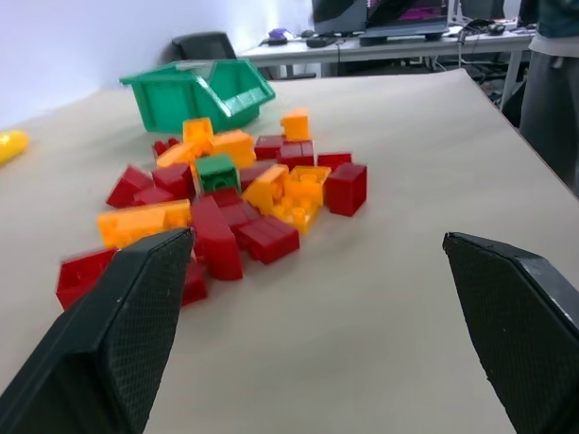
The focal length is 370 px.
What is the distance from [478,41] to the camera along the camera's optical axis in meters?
1.076

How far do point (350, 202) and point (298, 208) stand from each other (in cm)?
4.1

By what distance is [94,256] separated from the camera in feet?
0.782

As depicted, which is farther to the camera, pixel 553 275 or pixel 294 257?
pixel 294 257

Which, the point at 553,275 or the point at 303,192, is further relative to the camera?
the point at 303,192

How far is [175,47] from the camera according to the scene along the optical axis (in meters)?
1.017

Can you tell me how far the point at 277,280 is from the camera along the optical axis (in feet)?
0.784

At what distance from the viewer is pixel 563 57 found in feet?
2.812

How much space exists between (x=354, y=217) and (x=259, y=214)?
0.247 ft

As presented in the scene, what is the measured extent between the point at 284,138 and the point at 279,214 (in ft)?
0.508

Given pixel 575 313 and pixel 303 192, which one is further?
pixel 303 192

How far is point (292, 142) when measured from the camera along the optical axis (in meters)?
0.379

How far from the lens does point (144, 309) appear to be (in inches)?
2.75

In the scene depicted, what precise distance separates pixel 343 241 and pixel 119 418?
0.219 m

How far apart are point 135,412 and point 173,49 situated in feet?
3.622

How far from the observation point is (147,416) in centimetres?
7.1

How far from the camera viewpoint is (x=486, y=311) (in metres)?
0.082

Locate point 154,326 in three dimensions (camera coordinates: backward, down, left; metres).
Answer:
(-0.074, 0.022, 0.027)

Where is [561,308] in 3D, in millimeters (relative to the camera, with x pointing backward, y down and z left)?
(-62, 16, -46)

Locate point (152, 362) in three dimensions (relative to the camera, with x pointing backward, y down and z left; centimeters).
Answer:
(-7.3, 2.9, 2.7)

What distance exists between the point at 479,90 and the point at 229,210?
590mm
